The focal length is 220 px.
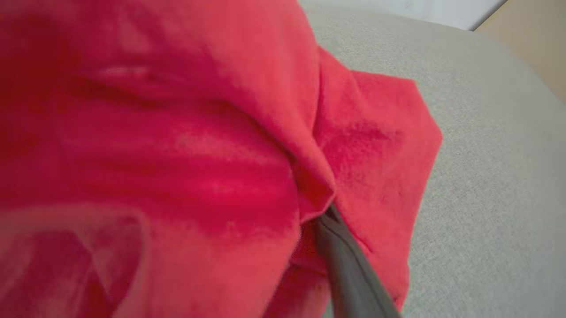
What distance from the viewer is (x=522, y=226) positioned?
0.492 feet
